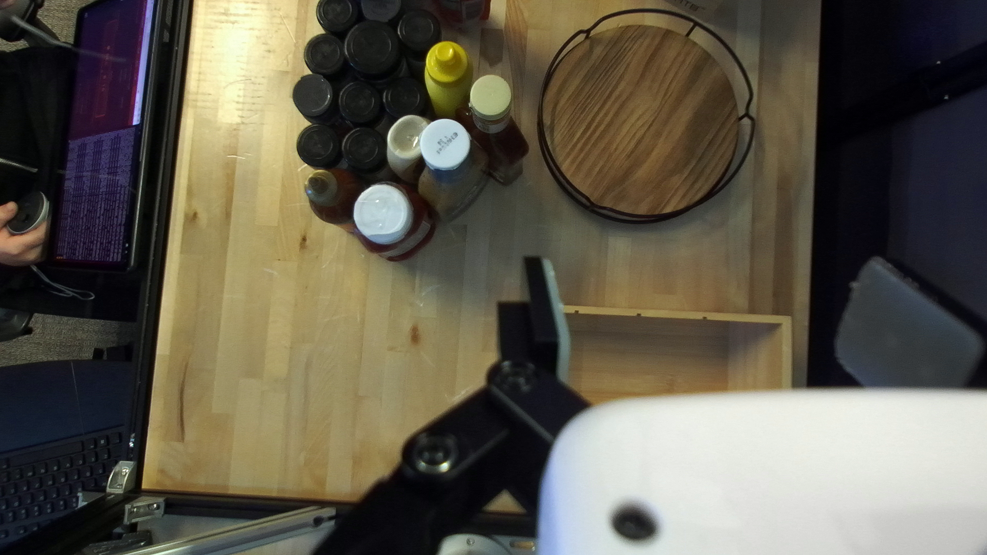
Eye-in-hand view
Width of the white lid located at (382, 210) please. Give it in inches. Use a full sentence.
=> The physical width of the white lid located at (382, 210) comes out to 2.1 in.
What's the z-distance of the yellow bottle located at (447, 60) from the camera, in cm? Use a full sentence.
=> The range from the camera to the yellow bottle located at (447, 60) is 49.8 cm.
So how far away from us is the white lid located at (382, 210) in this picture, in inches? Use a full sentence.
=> Relative to the camera, the white lid located at (382, 210) sits at a depth of 19.4 in.
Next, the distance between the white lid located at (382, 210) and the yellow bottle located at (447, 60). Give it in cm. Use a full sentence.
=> The direct distance between the white lid located at (382, 210) and the yellow bottle located at (447, 60) works out to 15.1 cm.
